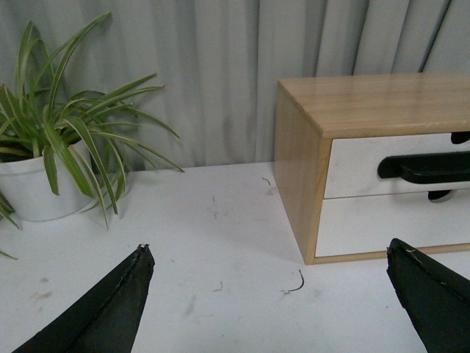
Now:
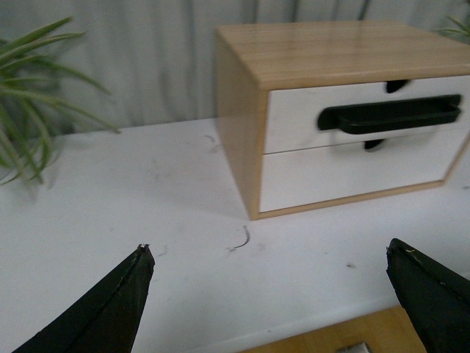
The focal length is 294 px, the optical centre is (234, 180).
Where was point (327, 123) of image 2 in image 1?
[389, 172]
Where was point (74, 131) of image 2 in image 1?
[145, 168]
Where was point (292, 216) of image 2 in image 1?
[349, 264]
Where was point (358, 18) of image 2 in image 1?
[419, 71]
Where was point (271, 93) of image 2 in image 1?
[333, 141]
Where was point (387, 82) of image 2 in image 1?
[453, 133]
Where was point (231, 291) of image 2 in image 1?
[285, 336]
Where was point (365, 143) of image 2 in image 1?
[429, 193]
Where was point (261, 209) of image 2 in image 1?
[317, 253]
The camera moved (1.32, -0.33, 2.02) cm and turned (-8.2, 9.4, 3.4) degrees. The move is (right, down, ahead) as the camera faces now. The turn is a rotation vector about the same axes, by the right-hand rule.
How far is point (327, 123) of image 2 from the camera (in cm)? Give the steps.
Same point in image 1: (389, 172)
Lens distortion: small
With the camera's turn undone = (389, 172) rotated by (8.2, -9.4, -3.4) degrees = (332, 124)
Disparity in x = 332 - 327 = 5 px, too small to triangulate
Depth by eye ≈ 34.1 cm
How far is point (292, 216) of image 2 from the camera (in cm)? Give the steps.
Same point in image 1: (349, 264)
Lens distortion: small
With the camera's turn undone = (349, 264) rotated by (8.2, -9.4, -3.4) degrees = (297, 212)
Disparity in x = 297 - 292 = 5 px, too small to triangulate
Depth by eye ≈ 43.4 cm
